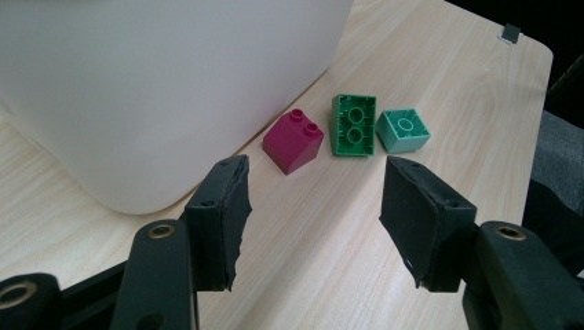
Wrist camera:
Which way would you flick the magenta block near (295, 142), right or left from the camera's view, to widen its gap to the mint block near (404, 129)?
Left.
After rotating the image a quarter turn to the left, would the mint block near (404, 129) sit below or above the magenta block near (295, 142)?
Above.
